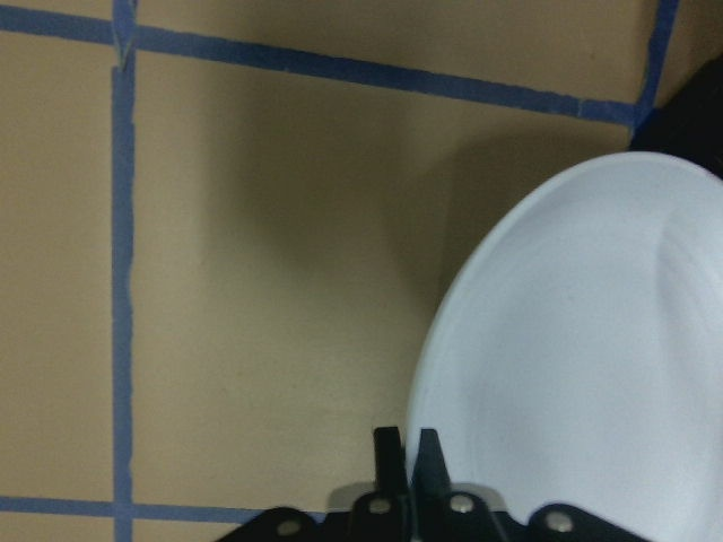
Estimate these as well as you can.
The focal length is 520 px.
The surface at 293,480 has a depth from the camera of 284mm.
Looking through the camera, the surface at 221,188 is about 241mm away.
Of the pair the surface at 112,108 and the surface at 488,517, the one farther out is the surface at 112,108.
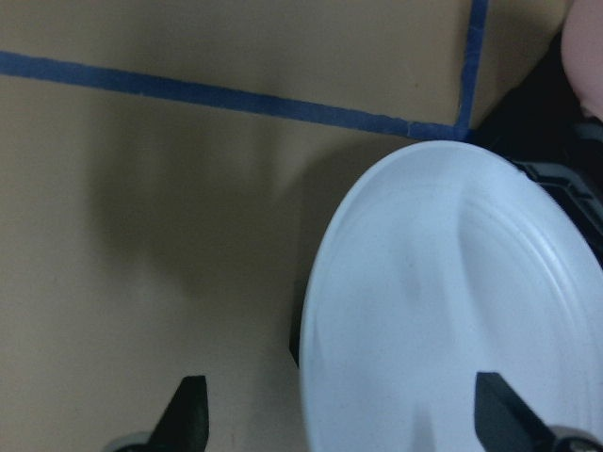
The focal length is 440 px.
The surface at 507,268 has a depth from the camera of 229mm.
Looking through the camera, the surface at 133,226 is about 210mm away.
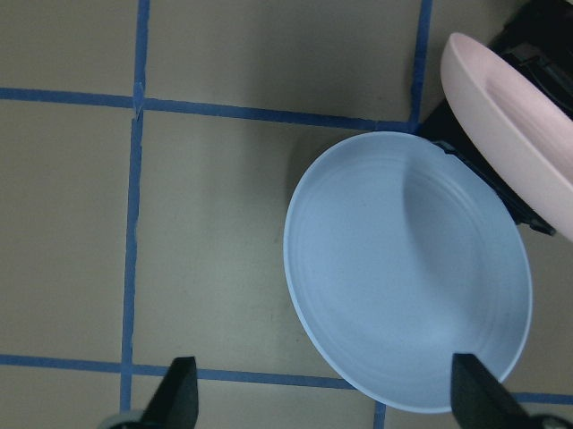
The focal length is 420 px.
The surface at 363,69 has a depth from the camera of 358mm.
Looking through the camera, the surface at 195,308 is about 378mm away.
